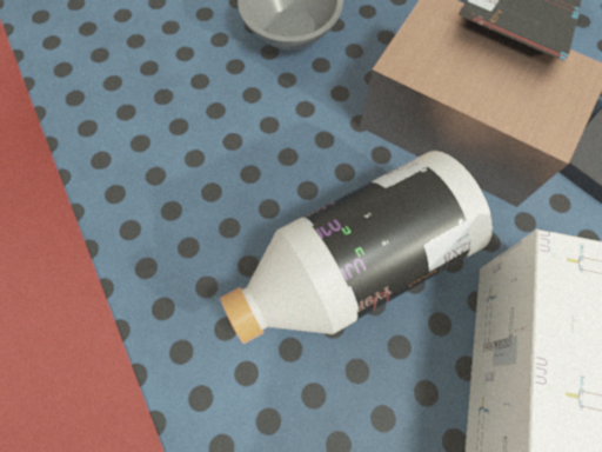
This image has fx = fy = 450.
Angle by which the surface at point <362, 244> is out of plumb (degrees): 83°
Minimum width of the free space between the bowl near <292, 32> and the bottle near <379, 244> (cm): 12.3 centimetres
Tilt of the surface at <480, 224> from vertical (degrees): 44°
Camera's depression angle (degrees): 70°
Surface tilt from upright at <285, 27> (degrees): 90°
